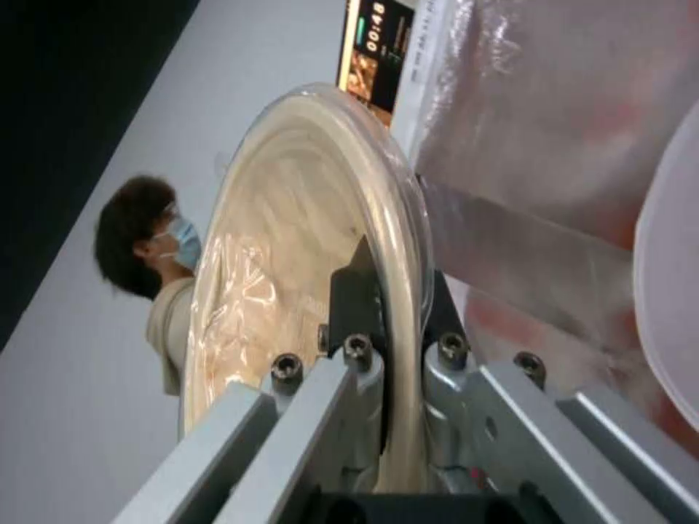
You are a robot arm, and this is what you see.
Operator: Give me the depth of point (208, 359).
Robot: 20.0 cm
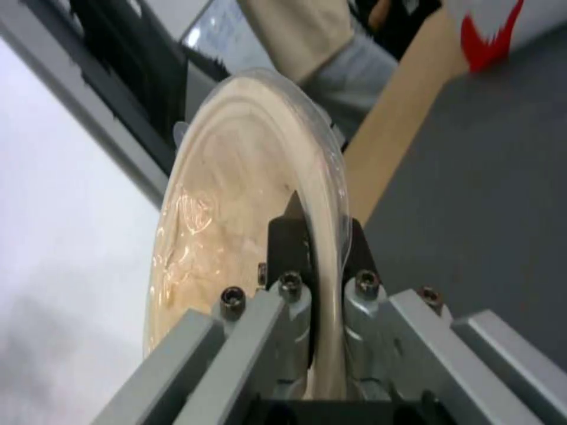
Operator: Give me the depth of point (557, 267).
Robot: 25.0 cm
